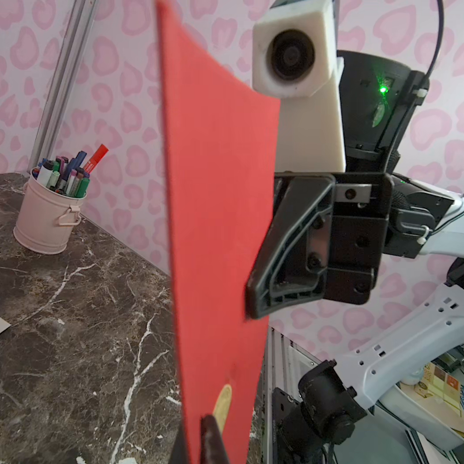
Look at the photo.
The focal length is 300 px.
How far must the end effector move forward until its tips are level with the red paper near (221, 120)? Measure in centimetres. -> Around 1.5 centimetres forward.
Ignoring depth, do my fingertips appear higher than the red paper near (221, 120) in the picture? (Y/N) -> N.
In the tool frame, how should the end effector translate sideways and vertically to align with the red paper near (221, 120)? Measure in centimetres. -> It's 0.5 centimetres right and 8.5 centimetres up.
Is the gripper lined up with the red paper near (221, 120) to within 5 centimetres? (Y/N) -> N
